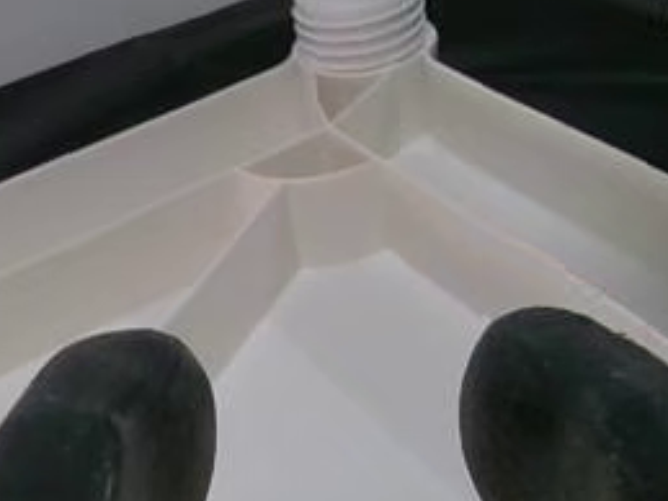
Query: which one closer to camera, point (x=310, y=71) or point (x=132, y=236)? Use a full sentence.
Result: Between point (x=310, y=71) and point (x=132, y=236), the one closer to the camera is point (x=132, y=236).
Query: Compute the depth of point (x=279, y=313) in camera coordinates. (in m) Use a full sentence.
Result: Point (x=279, y=313) sits 0.305 meters from the camera.
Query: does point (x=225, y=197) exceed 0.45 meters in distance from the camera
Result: no
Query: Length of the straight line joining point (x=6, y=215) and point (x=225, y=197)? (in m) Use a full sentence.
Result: The real-world distance between point (x=6, y=215) and point (x=225, y=197) is approximately 0.069 meters.
